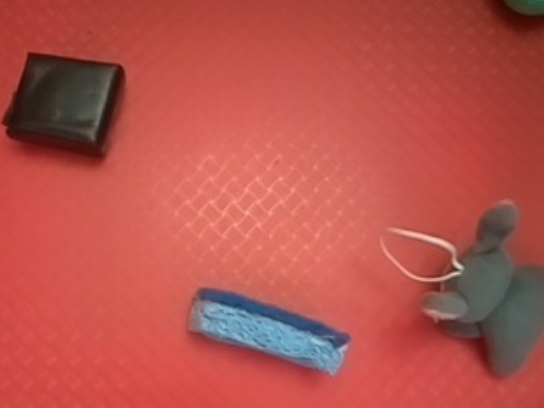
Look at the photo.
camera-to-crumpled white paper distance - not in frame
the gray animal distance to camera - 29.8cm
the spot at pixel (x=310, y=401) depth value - 29.5cm
